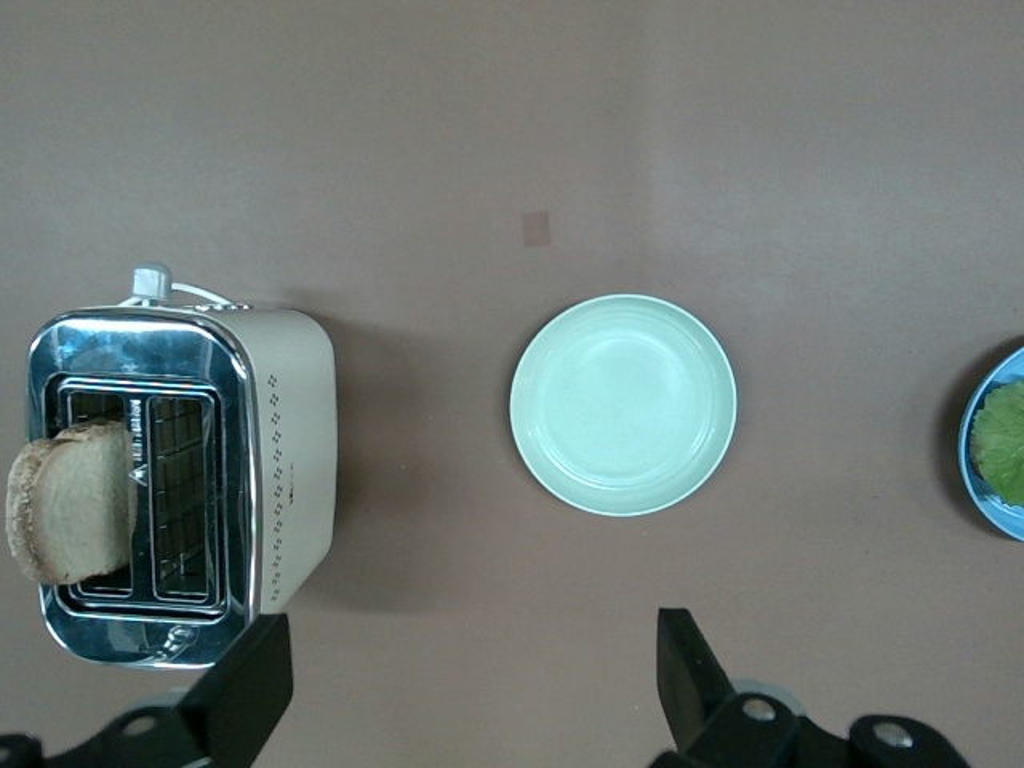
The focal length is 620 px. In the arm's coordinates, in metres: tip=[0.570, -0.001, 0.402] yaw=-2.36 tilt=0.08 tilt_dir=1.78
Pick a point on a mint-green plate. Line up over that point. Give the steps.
Mint-green plate: at (624, 384)
Spot straight below the gripper: (525, 391)
Error right in the picture ≈ 0.089 m
Error up in the picture ≈ 0.003 m
Picture right, in the arm's axes = (cos(yaw), sin(yaw)) = (cos(-2.36), sin(-2.36)) = (-0.710, -0.704)
Picture up, in the arm's axes = (-sin(yaw), cos(yaw)) = (0.704, -0.710)
Move = error right × picture right + error up × picture up = 0.089 × (-0.710, -0.704) + 0.003 × (0.704, -0.710) = (-0.061, -0.065) m
Target = tip + move = (0.570, -0.001) + (-0.061, -0.065) = (0.509, -0.066) m
Distance to move = √((-0.061)² + (-0.065)²) = 0.089 m
Lined up to begin with (within 0.02 m)? 0.089 ≥ 0.02, so no
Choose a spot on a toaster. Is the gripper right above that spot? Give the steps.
Toaster: at (218, 384)
Spot straight below the gripper: (525, 391)
Error right in the picture ≈ -0.190 m
Error up in the picture ≈ 0.033 m
Picture right, in the arm's axes = (cos(yaw), sin(yaw)) = (cos(-2.36), sin(-2.36)) = (-0.710, -0.704)
Picture up, in the arm's axes = (-sin(yaw), cos(yaw)) = (0.704, -0.710)
Move = error right × picture right + error up × picture up = -0.190 × (-0.710, -0.704) + 0.033 × (0.704, -0.710) = (0.158, 0.110) m
Target = tip + move = (0.570, -0.001) + (0.158, 0.110) = (0.728, 0.109) m
Distance to move = √(0.158² + 0.110²) = 0.193 m
Lined up (within 0.02 m)? 0.193 ≥ 0.02, so no
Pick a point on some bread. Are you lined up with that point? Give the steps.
Bread: at (69, 487)
Spot straight below the gripper: (525, 391)
Error right in the picture ≈ -0.278 m
Error up in the picture ≈ -0.028 m
Picture right, in the arm's axes = (cos(yaw), sin(yaw)) = (cos(-2.36), sin(-2.36)) = (-0.710, -0.704)
Picture up, in the arm's axes = (-sin(yaw), cos(yaw)) = (0.704, -0.710)
Move = error right × picture right + error up × picture up = -0.278 × (-0.710, -0.704) + (-0.028) × (0.704, -0.710) = (0.178, 0.216) m
Target = tip + move = (0.570, -0.001) + (0.178, 0.216) = (0.748, 0.215) m
Distance to move = √(0.178² + 0.216²) = 0.280 m
Lined up (within 0.02 m)? 0.280 ≥ 0.02, so no
